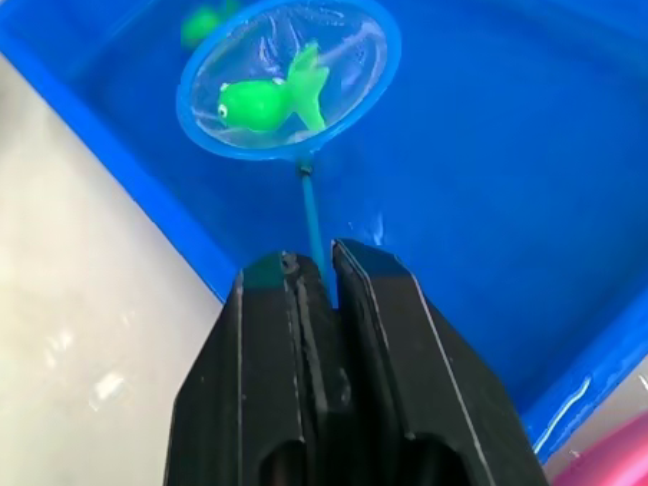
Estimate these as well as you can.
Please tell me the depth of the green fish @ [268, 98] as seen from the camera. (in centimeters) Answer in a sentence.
The distance between the lens and the green fish @ [268, 98] is 19.2 centimeters.
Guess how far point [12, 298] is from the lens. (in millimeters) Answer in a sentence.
Measured from the camera, point [12, 298] is 296 millimeters away.
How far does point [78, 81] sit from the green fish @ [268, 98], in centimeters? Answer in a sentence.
The distance of the green fish @ [268, 98] from point [78, 81] is about 16.7 centimeters.
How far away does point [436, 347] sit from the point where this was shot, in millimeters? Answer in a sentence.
From the viewpoint of this photo, point [436, 347] is 65 millimeters away.
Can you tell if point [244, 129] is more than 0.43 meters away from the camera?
No.
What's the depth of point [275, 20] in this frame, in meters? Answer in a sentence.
From where the picture was taken, point [275, 20] is about 0.203 meters away.
